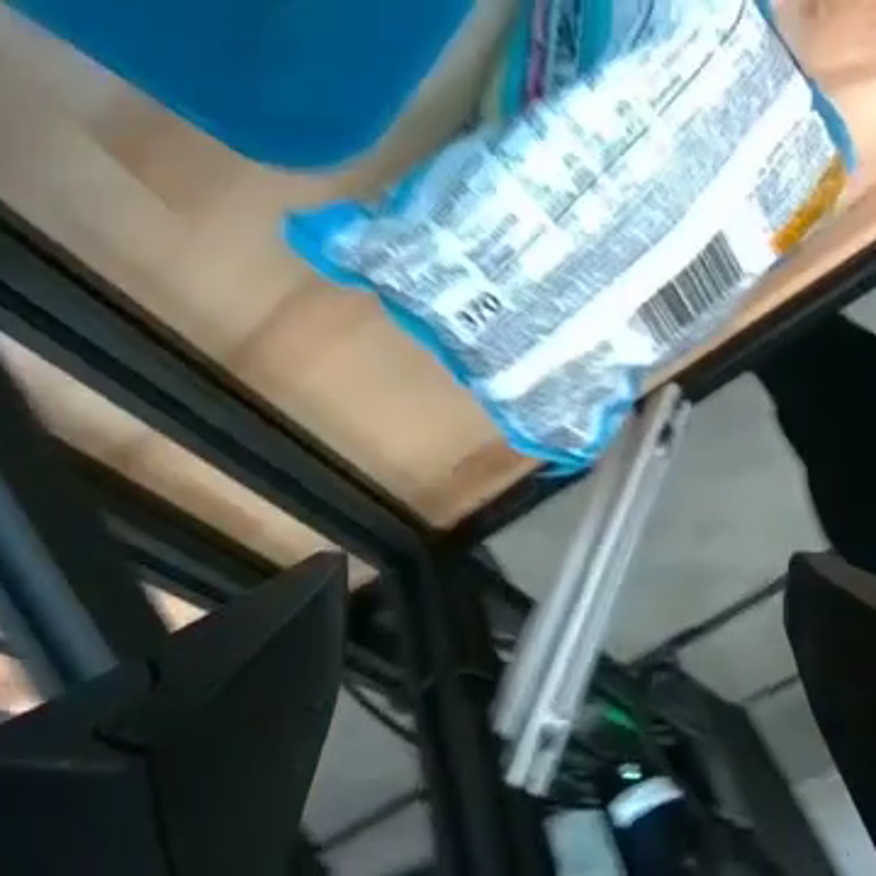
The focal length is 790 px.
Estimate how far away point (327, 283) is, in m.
0.236
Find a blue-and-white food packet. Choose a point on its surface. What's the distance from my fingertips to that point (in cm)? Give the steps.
Where the fingertips would meet: pixel (576, 583), depth ~ 11.0 cm
Blue-and-white food packet: pixel (570, 246), depth ~ 19.0 cm
Ahead = object depth - fingertip depth = 19.0 - 11.0 = 8.0 cm
Right of the fingertips ~ 0.6 cm
Down from the fingertips ~ -6.7 cm
Total distance = sqrt(ahead**2 + right**2 + down**2) = sqrt(8.0**2 + 0.6**2 + (-6.7)**2) = 10.5 cm
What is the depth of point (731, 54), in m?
0.179
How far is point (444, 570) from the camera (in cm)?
30.0
